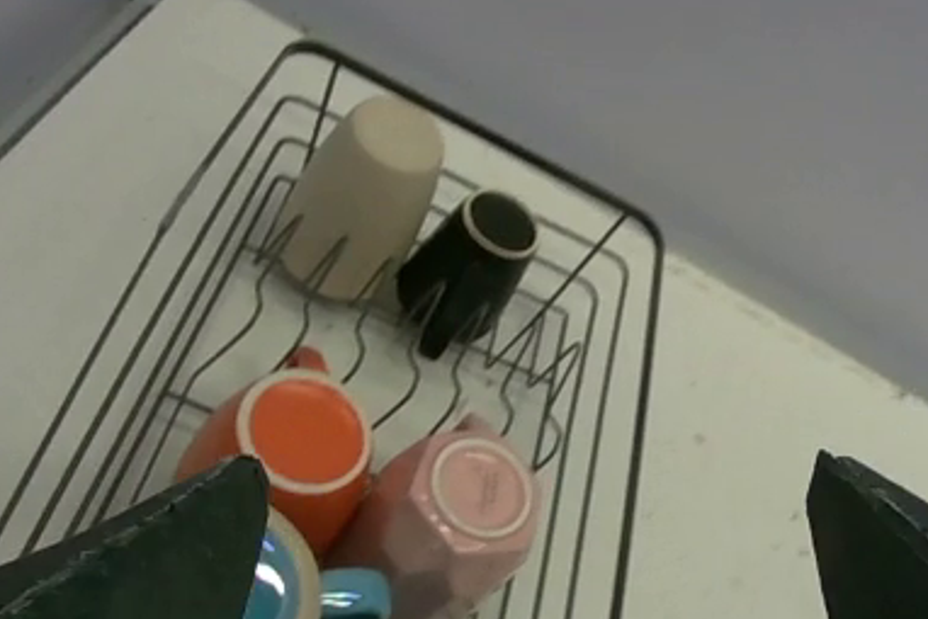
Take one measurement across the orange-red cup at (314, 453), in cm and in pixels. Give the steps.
Real size ≈ 6.7 cm
Endpoints: (227, 403), (368, 484)
Size in the image = √((368 - 227)² + (484 - 403)²) = 163 px
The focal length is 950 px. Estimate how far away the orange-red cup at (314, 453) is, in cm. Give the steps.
Depth = focal length × real size / size in the image = 950 × 6.7 / 163 = 39.0 cm
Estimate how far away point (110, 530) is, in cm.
11.1
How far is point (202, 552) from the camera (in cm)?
12.5
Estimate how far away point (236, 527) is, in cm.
13.8
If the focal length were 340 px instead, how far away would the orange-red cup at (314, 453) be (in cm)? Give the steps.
Depth = focal length × real size / size in the image = 340 × 6.7 / 163 = 14.0 cm
